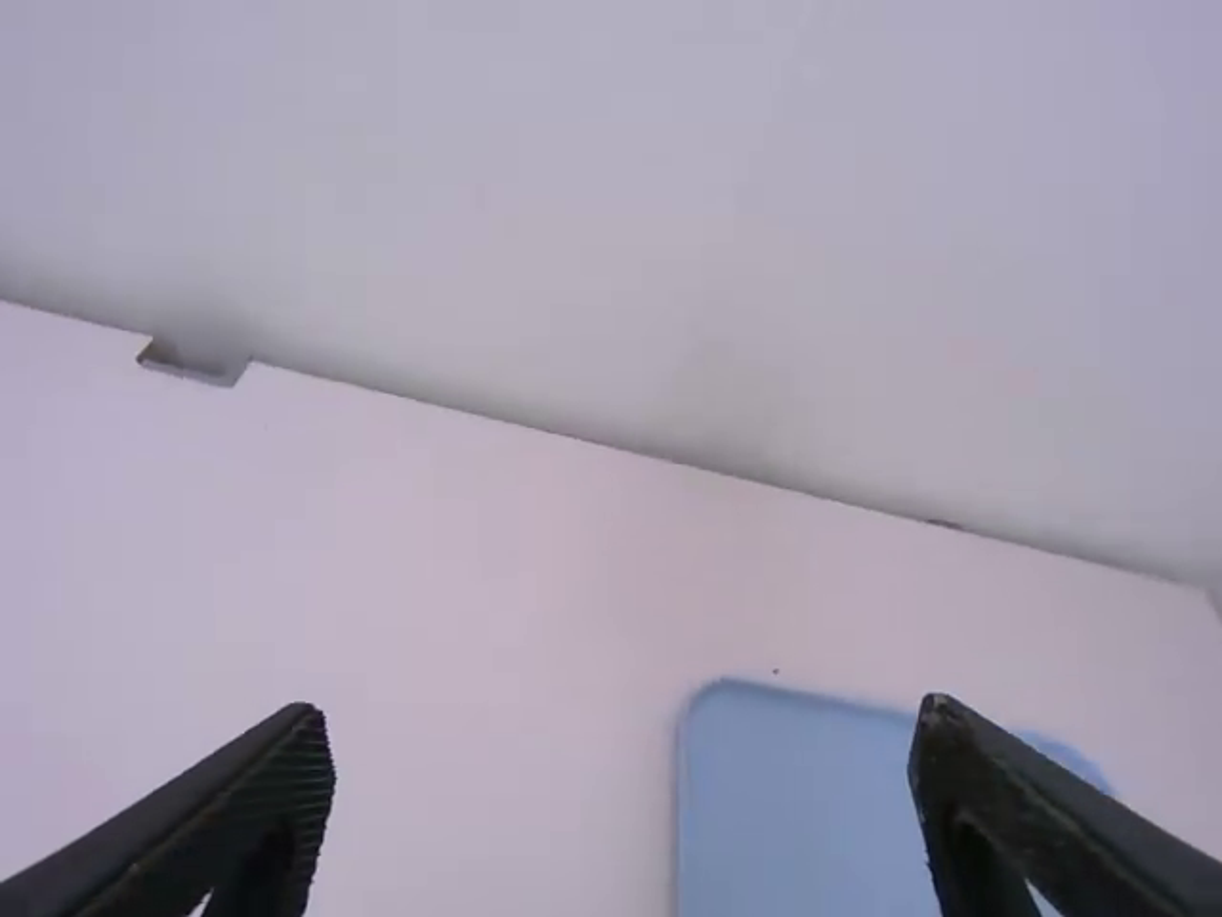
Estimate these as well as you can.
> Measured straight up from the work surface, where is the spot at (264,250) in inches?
3 inches
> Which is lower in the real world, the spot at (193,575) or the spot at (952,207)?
The spot at (193,575)
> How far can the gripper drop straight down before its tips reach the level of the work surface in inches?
11 inches
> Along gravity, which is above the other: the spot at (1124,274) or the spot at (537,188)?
The spot at (1124,274)
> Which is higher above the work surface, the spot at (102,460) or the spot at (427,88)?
The spot at (427,88)
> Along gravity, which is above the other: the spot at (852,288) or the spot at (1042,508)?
The spot at (852,288)
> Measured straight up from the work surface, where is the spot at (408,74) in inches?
8 inches
